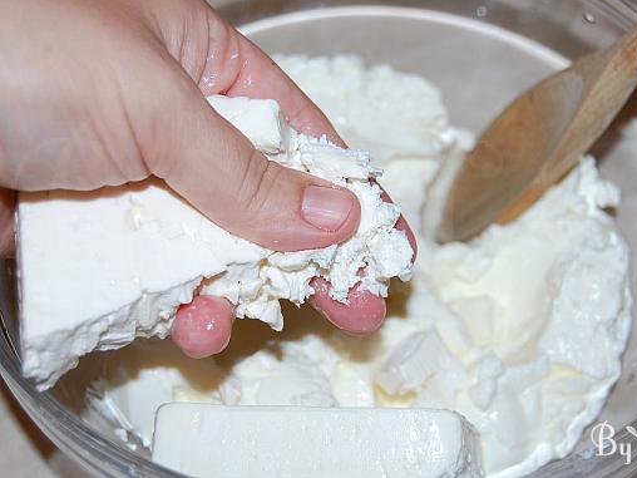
distance from camera to the soft white cheese near (179, 247) (centimeters)? Use a full sentence.
Seen from the camera, the soft white cheese near (179, 247) lies at a depth of 39.0 cm.
depth of the spot at (294, 218)
Use centimeters. Use a full sentence.
The distance between the lens and the spot at (294, 218) is 39.2 cm.
i need the depth for the spot at (177, 37)
Use centimeters. Use a full sentence.
From the viewpoint of this photo, the spot at (177, 37) is 41.0 cm away.
Please determine how far apart the spot at (349, 351) and the soft white cheese near (179, 247) are. Use centimeters. Use a full sentence.
A string stretched from the spot at (349, 351) to the soft white cheese near (179, 247) would measure 10.2 cm.
Which is at less depth: the spot at (349, 351) or the spot at (110, 180)? Use a full sentence.
Measured from the camera, the closer of the spot at (349, 351) and the spot at (110, 180) is the spot at (110, 180).
how far apart the spot at (177, 37) and the spot at (110, 180)
Use centimeters. Use a full sentence.
A straight line from the spot at (177, 37) to the spot at (110, 180) would be 5.4 cm long.
